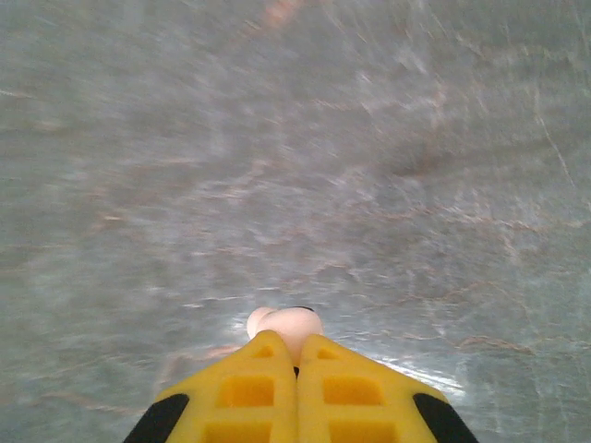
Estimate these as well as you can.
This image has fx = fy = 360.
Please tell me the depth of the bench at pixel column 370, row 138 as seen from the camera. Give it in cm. It's roughly 16.6 centimeters from the lens.
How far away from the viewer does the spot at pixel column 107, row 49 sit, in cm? It's 20.0 centimeters away.
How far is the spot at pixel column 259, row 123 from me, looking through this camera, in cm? 18.0 centimeters.
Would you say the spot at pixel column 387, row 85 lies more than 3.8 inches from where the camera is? yes
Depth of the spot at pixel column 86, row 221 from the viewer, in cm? The spot at pixel column 86, row 221 sits about 21.9 centimeters away.
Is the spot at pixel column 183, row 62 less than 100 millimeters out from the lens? no
